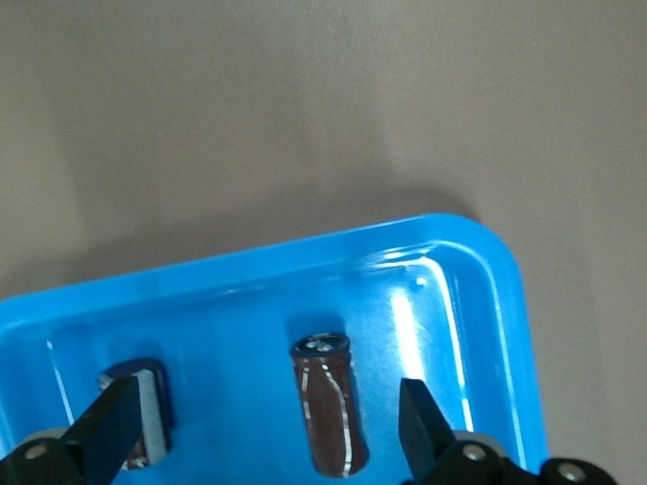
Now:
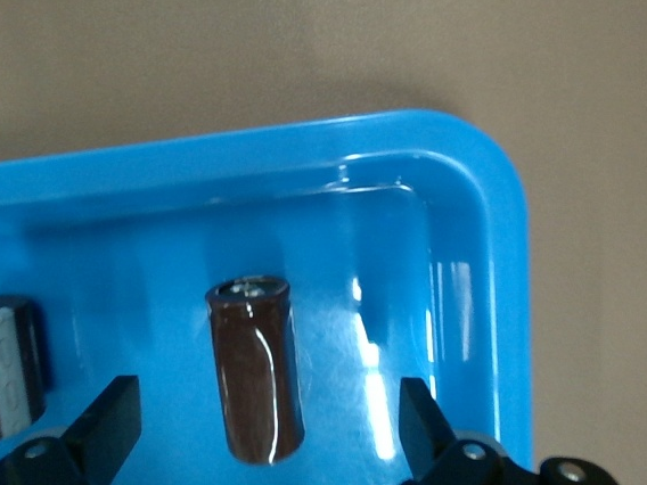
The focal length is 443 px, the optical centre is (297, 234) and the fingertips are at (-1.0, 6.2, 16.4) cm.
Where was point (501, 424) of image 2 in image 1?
[522, 435]
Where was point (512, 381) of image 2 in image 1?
[525, 401]
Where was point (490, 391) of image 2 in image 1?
[509, 408]
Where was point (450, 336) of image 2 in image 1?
[475, 369]
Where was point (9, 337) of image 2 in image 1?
[152, 391]
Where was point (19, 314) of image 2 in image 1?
[155, 373]
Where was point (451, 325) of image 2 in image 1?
[475, 360]
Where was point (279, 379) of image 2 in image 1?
[348, 412]
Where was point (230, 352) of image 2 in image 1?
[311, 394]
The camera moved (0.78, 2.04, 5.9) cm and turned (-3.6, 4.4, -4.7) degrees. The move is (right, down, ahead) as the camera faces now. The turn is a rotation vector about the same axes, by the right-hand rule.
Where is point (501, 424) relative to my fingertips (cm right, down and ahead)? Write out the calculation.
Match in image 1: (522, 435)
Lens distortion: small
Corrected for the turn = (522, 435) rotated by (3.6, -4.4, 4.7) degrees = (461, 412)
Disparity in x = 461 - 501 = -40 px
Pixels from centre = 461 - 297 = 164 px
Depth = (focal length × move right - pixels from centre × move ahead) / disparity = (443 × 0.78 - 164 × 5.9) / (-40) = (345.54 - 967.6) / (-40) = -622.06 / (-40) = 15.6 cm
Right of the camera = (x - centre x) × depth / focal length = (501 - 297) × 15.6 / 443 = 7.2 cm
Down from the camera = (y - centre y) × depth / focal length = (424 - 234) × 15.6 / 443 = 6.7 cm
From the fingertips = (right, down, depth) - fingertips = (7.2, 6.7, 15.6) - (-1.0, 6.2, 16.4) = (8.2, 0.5, -0.8) cm
Would the fingertips close on that exact spot? no
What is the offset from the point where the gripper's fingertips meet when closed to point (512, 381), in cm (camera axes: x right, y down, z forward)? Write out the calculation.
Match in image 1: (525, 401)
Lens distortion: small
Corrected for the turn = (525, 401) rotated by (3.6, -4.4, 4.7) degrees = (467, 381)
Disparity in x = 467 - 512 = -45 px
Pixels from centre = 467 - 297 = 170 px
Depth = (focal length × move right - pixels from centre × move ahead) / disparity = (443 × 0.78 - 170 × 5.9) / (-45) = (345.54 - 1003) / (-45) = -657.46 / (-45) = 14.6 cm
Right of the camera = (x - centre x) × depth / focal length = (512 - 297) × 14.6 / 443 = 7.1 cm
Down from the camera = (y - centre y) × depth / focal length = (381 - 234) × 14.6 / 443 = 4.8 cm
From the fingertips = (right, down, depth) - fingertips = (7.1, 4.8, 14.6) - (-1.0, 6.2, 16.4) = (8.1, -1.4, -1.8) cm
Would the fingertips close on that exact spot? no
